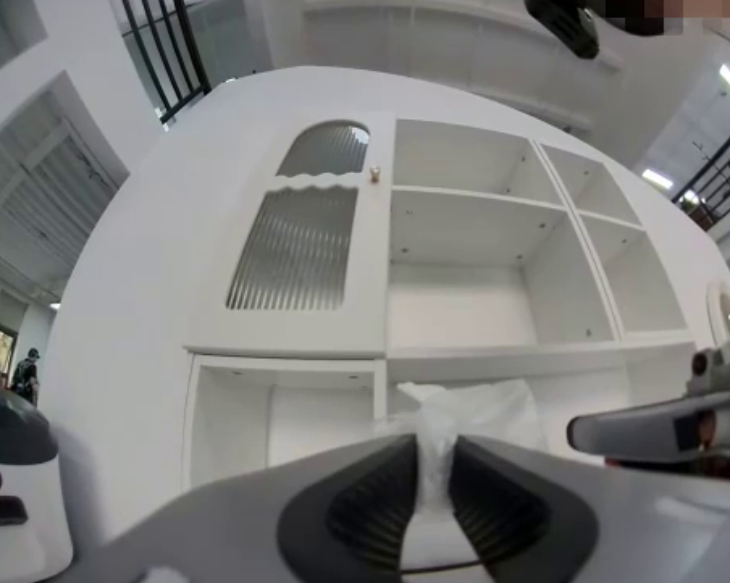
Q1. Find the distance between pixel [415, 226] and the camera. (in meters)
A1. I'd say 0.534m.

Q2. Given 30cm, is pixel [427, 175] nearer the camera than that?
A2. No.

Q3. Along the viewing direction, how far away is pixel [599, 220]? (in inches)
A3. Pixel [599, 220] sits about 15.9in away.

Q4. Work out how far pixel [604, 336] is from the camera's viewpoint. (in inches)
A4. 11.6in from the camera.

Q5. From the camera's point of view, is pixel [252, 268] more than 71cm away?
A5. No.

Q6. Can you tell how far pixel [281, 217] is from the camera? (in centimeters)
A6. Its depth is about 43.6cm.

